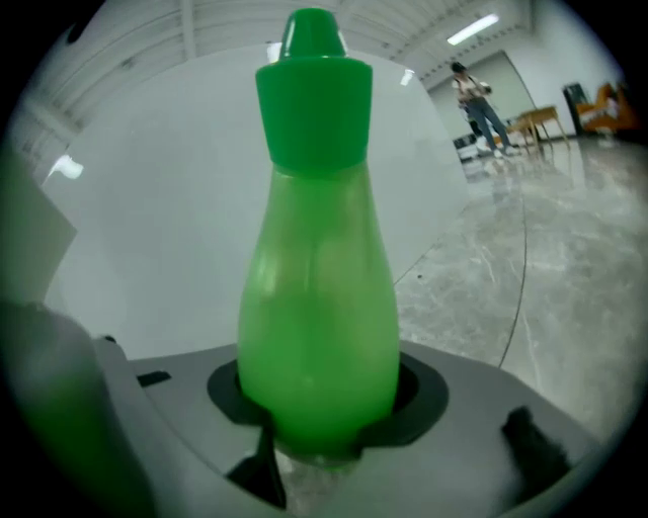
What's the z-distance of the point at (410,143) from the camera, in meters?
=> I'd say 0.278m.
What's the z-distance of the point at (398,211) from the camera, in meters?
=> I'd say 0.269m.
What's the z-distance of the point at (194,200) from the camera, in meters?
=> I'd say 0.143m.
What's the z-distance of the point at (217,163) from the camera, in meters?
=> I'd say 0.147m.
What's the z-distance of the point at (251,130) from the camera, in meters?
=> I'd say 0.157m.
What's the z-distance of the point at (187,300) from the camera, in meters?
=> I'd say 0.149m.
